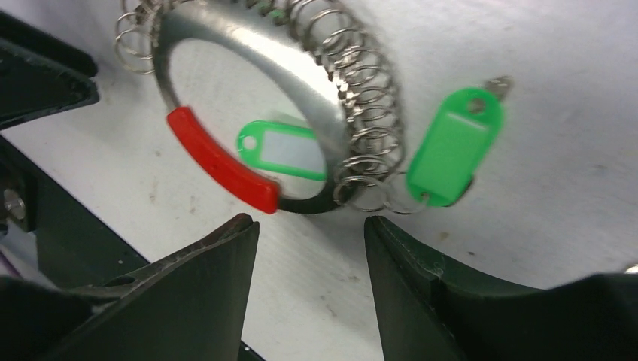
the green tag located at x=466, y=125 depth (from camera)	11.7 centimeters
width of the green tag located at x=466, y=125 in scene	2.2 centimeters
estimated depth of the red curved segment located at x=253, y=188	17.0 centimeters
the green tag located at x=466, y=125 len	4.6 centimeters
